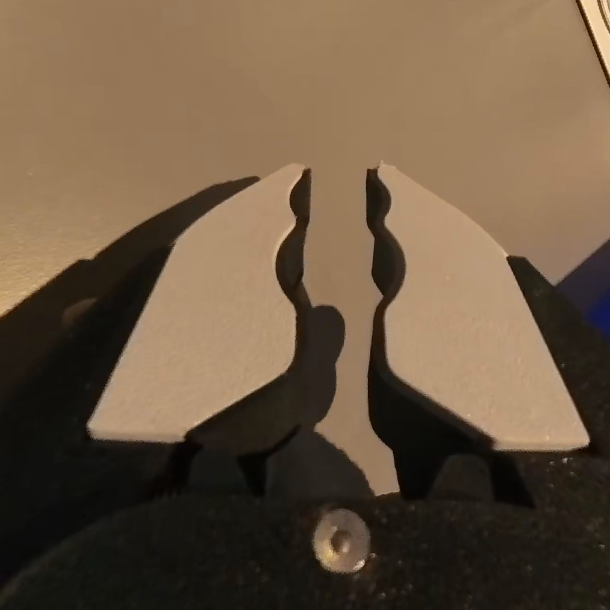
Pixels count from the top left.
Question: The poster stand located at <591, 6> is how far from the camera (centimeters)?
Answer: 37.5 cm

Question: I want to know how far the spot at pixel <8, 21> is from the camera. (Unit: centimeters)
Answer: 11.5 cm

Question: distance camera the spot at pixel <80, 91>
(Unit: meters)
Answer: 0.124 m

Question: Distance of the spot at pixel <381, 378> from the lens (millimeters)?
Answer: 74 mm

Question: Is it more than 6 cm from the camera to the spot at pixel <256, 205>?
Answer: yep

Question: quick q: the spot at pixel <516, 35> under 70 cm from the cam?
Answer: yep

